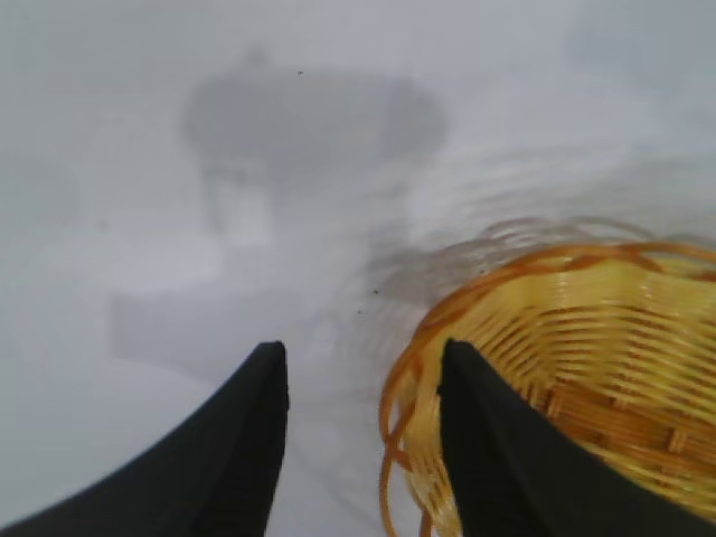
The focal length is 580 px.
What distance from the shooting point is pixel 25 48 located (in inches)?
8.02

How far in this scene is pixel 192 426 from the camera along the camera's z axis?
0.086 m

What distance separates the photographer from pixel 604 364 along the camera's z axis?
0.635ft

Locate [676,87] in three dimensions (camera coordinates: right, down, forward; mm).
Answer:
(101, -54, 188)

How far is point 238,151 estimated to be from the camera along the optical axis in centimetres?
20.2

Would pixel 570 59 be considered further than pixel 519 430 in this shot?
Yes

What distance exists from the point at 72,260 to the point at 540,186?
0.549ft

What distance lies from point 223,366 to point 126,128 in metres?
0.091

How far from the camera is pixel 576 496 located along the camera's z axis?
0.069 m

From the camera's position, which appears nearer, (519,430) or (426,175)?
(519,430)

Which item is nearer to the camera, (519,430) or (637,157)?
(519,430)

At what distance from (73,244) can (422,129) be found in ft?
0.430

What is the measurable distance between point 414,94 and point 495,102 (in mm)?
27

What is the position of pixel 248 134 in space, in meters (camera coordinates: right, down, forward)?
(-0.040, -0.041, 0.201)

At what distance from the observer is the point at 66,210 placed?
209 mm

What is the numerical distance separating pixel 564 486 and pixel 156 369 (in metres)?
0.172

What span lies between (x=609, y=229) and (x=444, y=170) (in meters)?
0.058

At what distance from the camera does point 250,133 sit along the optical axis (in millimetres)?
201

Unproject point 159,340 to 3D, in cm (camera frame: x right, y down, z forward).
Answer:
(-7.4, 3.1, 21.0)

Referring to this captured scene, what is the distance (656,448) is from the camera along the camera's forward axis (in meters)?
0.194

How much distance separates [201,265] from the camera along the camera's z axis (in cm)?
20.6
